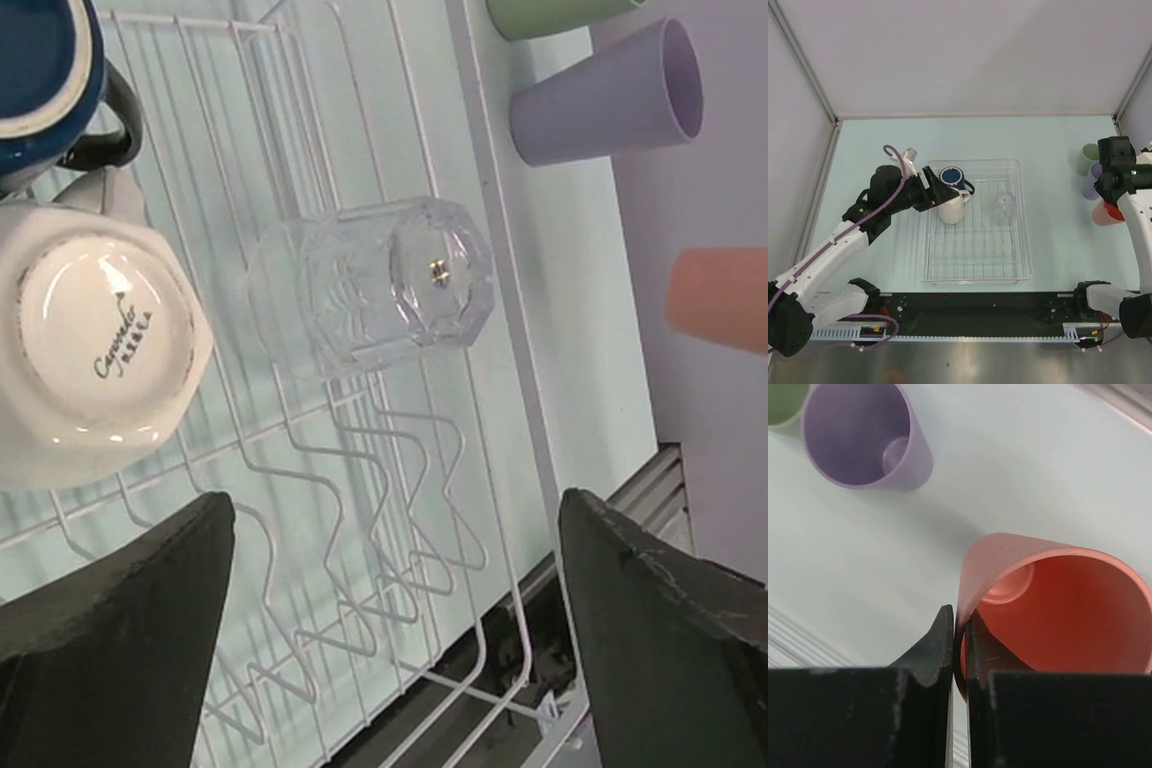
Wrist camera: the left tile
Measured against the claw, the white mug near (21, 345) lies left.
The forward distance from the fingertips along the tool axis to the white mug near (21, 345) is 3 cm.
